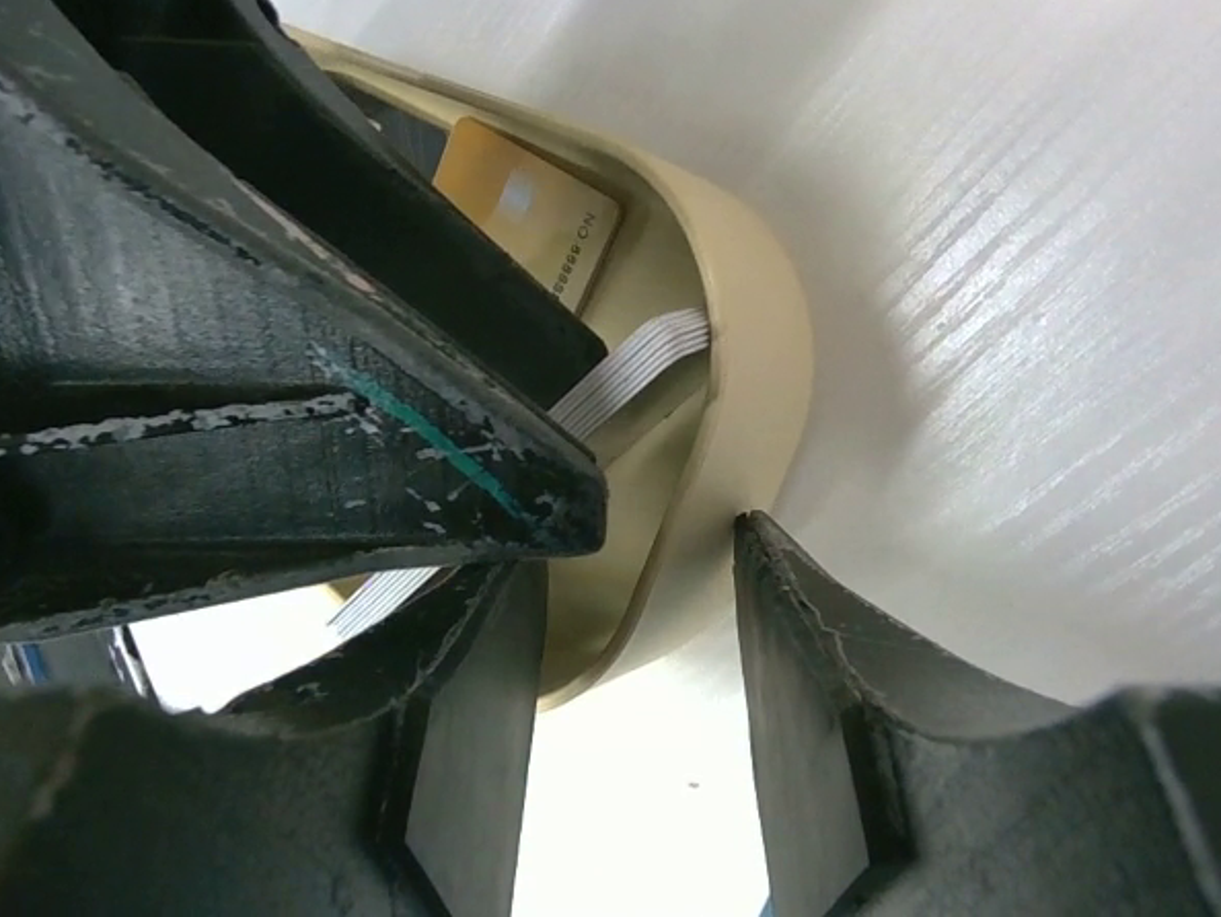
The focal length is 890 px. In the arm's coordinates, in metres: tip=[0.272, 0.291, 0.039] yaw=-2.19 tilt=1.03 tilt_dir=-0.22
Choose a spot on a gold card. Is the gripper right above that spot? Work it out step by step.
Gold card: at (545, 216)
Going straight down, the gripper lands at: (637, 526)
Offset right in the image ≈ -0.028 m
Offset up in the image ≈ 0.058 m
Image right, in the arm's axes = (cos(yaw), sin(yaw)) = (cos(-2.19), sin(-2.19)) = (-0.580, -0.814)
Image up, in the arm's axes = (-sin(yaw), cos(yaw)) = (0.814, -0.580)
Move = offset right · image right + offset up · image up = -0.028 · (-0.580, -0.814) + 0.058 · (0.814, -0.580) = (0.063, -0.011) m
New position = tip + move = (0.272, 0.291) + (0.063, -0.011) = (0.335, 0.280) m
Length of the move = √(0.063² + (-0.011)²) = 0.064 m
Lined up (within 0.02 m)? 0.064 ≥ 0.02, so no
